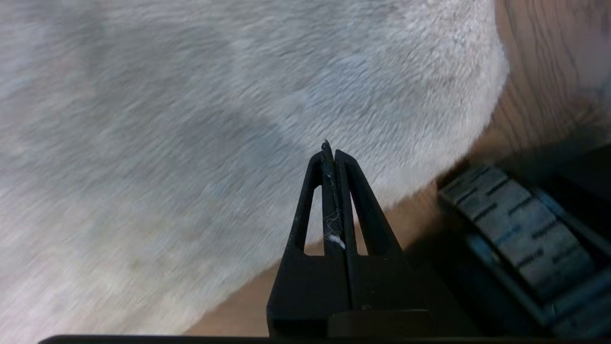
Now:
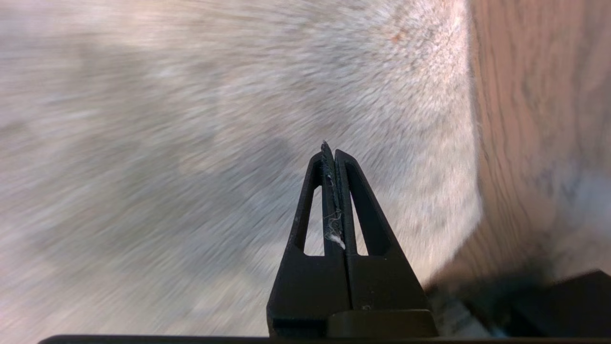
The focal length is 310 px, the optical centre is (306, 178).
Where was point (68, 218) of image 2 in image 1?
[63, 60]
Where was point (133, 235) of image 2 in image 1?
[135, 83]
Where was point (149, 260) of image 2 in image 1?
[158, 114]
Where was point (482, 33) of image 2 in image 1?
out of view
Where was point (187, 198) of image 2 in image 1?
[180, 33]
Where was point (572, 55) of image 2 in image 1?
out of view
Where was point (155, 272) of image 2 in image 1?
[169, 129]
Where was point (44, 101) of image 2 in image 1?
out of view
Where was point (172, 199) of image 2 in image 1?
[164, 35]
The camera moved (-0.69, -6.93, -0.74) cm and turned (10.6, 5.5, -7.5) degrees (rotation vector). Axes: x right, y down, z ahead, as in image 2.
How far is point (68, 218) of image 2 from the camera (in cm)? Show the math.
Match in image 1: (63, 60)
Lens distortion: small
Without the rotation = (63, 60) rotated by (-10.6, -5.5, 7.5) degrees = (43, 83)
Shift in y = 83 - 218 = -135 px
Pixels from centre = 83 - 178 = -95 px
Depth = (focal length * move down - pixels from centre * move ahead) / shift = (310 * (-6.93) - (-95) * (-0.74)) / (-135) = (-2148.3 - 70.3) / (-135) = -2218.6 / (-135) = 16.4 cm
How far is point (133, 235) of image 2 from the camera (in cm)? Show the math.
Match in image 1: (135, 83)
Lens distortion: small
Without the rotation = (135, 83) rotated by (-10.6, -5.5, 7.5) degrees = (114, 116)
Shift in y = 116 - 235 = -119 px
Pixels from centre = 116 - 178 = -62 px
Depth = (focal length * move down - pixels from centre * move ahead) / shift = (310 * (-6.93) - (-62) * (-0.74)) / (-119) = (-2148.3 - 45.88) / (-119) = -2194.18 / (-119) = 18.4 cm
